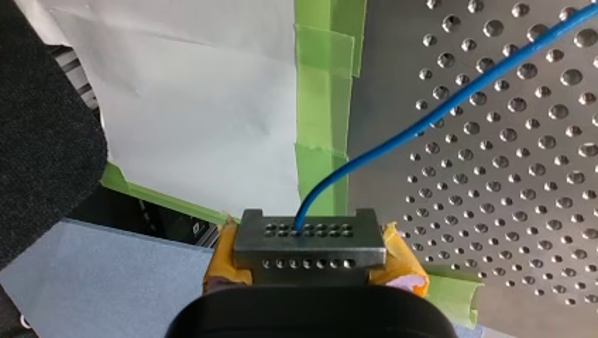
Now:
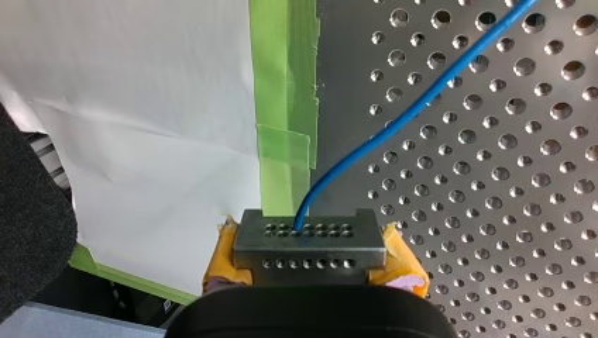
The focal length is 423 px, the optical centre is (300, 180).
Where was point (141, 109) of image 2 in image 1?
[169, 13]
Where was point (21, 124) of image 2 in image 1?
[44, 36]
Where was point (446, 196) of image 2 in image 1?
[505, 105]
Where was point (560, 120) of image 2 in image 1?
out of view
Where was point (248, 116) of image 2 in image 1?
[286, 16]
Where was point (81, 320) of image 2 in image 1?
[116, 236]
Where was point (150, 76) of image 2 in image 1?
out of view
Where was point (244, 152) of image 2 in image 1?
[281, 60]
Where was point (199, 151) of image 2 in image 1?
[231, 60]
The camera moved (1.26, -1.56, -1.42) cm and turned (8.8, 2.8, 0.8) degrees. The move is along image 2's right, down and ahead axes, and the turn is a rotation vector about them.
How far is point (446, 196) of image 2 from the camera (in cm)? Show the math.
In image 1: (505, 105)
Lens distortion: small
Without the rotation = (505, 105) rotated by (-8.8, -2.8, -0.8) degrees = (477, 169)
Parallax in x = 477 - 446 = 31 px
Pixels from centre = 477 - 300 = 177 px
Depth = (focal length * move right - pixels from centre * move ahead) / parallax = (423 * 1.26 - 177 * (-1.42)) / 31 = (532.98 - (-251.34)) / 31 = 784.32 / 31 = 25.3 cm
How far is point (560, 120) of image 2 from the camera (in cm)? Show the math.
In image 1: out of view, so can't triangulate
Depth by eye ~ 20.9 cm
